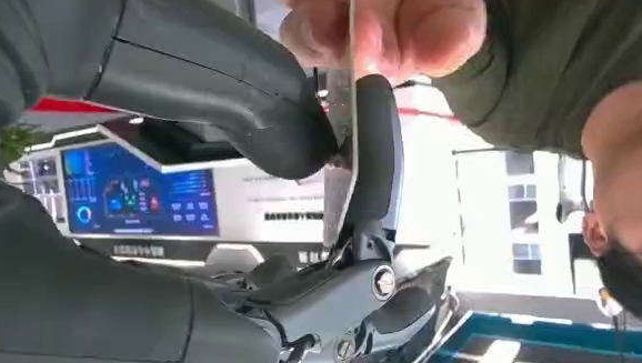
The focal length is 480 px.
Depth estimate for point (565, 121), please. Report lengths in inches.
27.5 in
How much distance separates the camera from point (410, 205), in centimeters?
510.8 cm
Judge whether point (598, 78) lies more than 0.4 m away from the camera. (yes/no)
yes
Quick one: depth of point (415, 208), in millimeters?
5140 mm
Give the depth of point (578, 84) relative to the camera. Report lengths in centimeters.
67.7 cm
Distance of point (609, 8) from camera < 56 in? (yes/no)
yes
